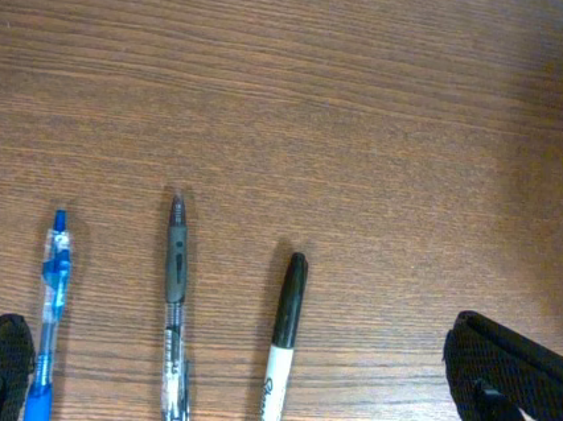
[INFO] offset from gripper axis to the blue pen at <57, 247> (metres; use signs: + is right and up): [-0.099, -0.057]
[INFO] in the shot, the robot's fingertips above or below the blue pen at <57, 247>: below
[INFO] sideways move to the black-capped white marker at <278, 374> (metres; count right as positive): 0.018
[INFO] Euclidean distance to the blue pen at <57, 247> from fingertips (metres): 0.164
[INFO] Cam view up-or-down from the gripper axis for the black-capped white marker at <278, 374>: down
